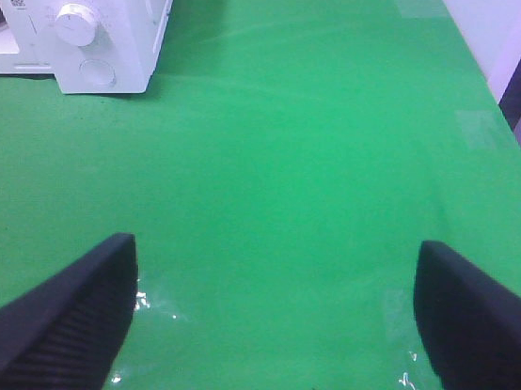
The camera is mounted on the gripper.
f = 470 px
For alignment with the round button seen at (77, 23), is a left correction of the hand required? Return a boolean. True
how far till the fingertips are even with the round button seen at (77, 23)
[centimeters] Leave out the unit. 35
